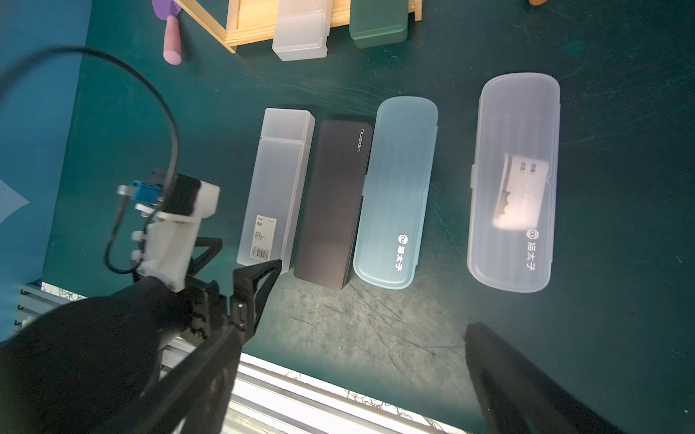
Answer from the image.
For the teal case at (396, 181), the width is 7.6 centimeters.
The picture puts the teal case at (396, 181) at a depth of 29.6 centimeters.
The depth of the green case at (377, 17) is 29.2 centimeters.
